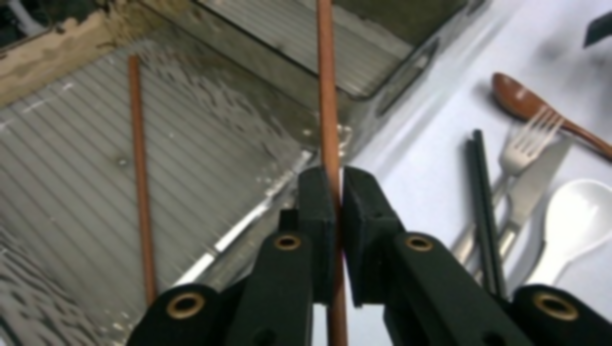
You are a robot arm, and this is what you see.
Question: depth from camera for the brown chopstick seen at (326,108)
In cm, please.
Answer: 11.2cm.

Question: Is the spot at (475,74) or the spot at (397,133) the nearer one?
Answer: The spot at (397,133).

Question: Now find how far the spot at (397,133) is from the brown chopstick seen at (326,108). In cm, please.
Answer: 17.0cm.

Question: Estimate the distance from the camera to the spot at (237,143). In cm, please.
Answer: 24.4cm.

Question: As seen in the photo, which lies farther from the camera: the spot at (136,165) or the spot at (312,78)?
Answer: The spot at (136,165).

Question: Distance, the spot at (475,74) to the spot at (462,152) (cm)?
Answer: 10.5cm.

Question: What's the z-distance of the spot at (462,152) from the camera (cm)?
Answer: 26.2cm.

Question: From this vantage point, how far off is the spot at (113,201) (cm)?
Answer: 21.4cm.

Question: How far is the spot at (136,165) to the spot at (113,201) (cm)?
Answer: 2.9cm.

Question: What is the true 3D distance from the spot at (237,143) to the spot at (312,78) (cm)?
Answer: 8.9cm.

